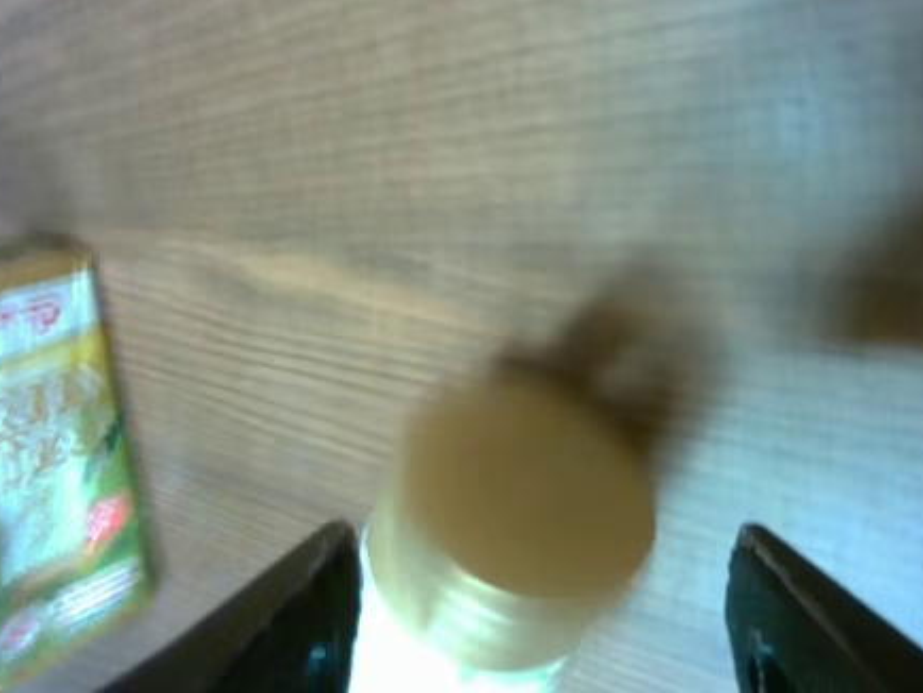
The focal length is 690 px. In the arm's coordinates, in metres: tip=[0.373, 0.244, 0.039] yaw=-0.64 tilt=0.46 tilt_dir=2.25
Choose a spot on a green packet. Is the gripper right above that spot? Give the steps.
Green packet: pixel (9, 547)
Going straight down, the gripper lands at: (614, 460)
Error right in the picture ≈ -0.187 m
Error up in the picture ≈ -0.072 m
Picture right, in the arm's axes = (cos(yaw), sin(yaw)) = (cos(-0.64), sin(-0.64)) = (0.802, -0.597)
Picture up, in the arm's axes = (-sin(yaw), cos(yaw)) = (0.597, 0.802)
Move = error right × picture right + error up × picture up = -0.187 × (0.802, -0.597) + (-0.072) × (0.597, 0.802) = (-0.193, 0.054) m
Goal = tip + move = (0.373, 0.244) + (-0.193, 0.054) = (0.180, 0.298) m
Distance to move = √((-0.193)² + 0.054²) = 0.200 m
Lined up (within 0.02 m)? 0.200 ≥ 0.02, so no
